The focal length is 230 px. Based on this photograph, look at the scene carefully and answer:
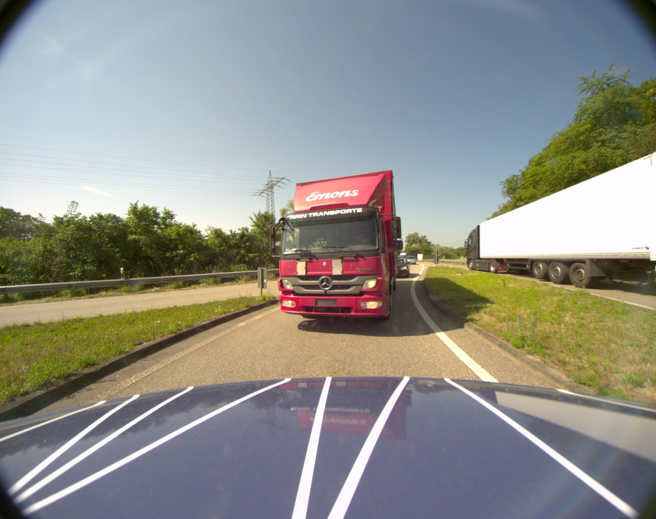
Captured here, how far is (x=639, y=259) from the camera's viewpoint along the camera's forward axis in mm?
6665

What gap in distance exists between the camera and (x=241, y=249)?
89.2 feet

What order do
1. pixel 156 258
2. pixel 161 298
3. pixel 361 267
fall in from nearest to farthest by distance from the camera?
pixel 361 267 < pixel 161 298 < pixel 156 258

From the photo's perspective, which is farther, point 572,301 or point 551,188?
point 551,188

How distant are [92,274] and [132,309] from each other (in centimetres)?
1219

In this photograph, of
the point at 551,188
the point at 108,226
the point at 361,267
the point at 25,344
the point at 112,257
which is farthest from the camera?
the point at 551,188

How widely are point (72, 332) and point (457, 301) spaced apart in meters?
10.2

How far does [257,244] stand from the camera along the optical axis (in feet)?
83.2

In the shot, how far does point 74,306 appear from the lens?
9447 mm

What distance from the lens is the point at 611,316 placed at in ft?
16.9

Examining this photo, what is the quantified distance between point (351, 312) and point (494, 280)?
10487 mm

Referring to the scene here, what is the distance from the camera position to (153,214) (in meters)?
17.2

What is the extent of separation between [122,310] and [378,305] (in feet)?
30.7

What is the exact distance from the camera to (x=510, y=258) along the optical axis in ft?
47.2

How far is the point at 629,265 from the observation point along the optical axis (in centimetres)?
720

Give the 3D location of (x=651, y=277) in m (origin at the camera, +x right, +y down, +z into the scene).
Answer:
(11.27, 0.55, 8.06)

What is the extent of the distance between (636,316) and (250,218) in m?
29.8

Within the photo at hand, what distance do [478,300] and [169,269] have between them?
69.2 ft

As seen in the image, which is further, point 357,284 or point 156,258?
point 156,258

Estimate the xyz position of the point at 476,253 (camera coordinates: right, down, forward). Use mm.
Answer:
(12645, -776, 19803)

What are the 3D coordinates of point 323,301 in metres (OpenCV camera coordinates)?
(-0.11, 0.74, 4.36)

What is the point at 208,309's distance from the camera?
7.26 meters

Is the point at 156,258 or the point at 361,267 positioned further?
the point at 156,258
